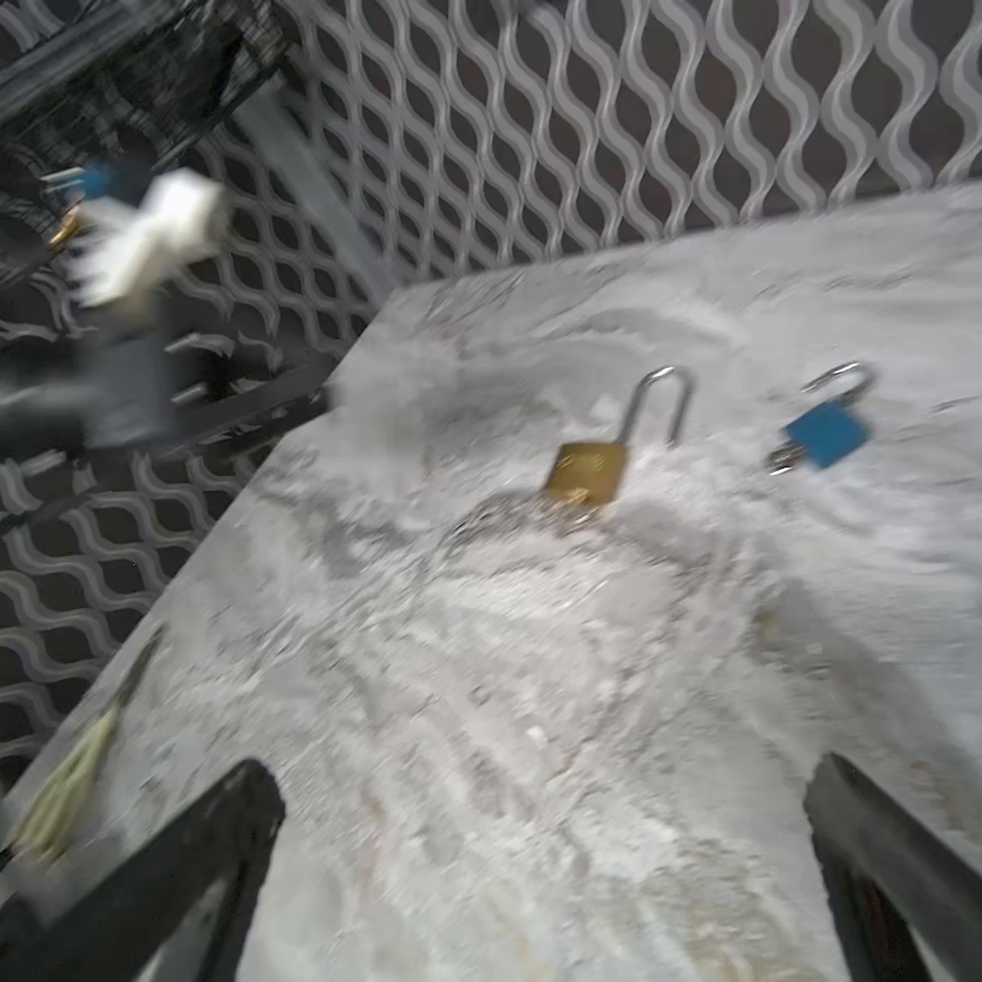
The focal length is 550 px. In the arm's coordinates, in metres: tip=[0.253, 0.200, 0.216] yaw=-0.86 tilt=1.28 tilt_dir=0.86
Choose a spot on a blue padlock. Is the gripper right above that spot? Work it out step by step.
Blue padlock: pixel (823, 434)
Where the gripper would land: (751, 945)
Offset right in the picture: about 0.108 m
Offset up in the picture: about 0.225 m
Picture right, in the arm's axes = (cos(yaw), sin(yaw)) = (cos(-0.86), sin(-0.86)) = (0.652, -0.758)
Picture up, in the arm's axes = (-sin(yaw), cos(yaw)) = (0.758, 0.652)
Move = offset right * picture right + offset up * picture up = 0.108 * (0.652, -0.758) + 0.225 * (0.758, 0.652) = (0.241, 0.065) m
New position = tip + move = (0.253, 0.200) + (0.241, 0.065) = (0.494, 0.265) m
Length of the move = sqrt(0.241^2 + 0.065^2) = 0.250 m
Lined up (within 0.02 m)? 0.250 >= 0.02, so no
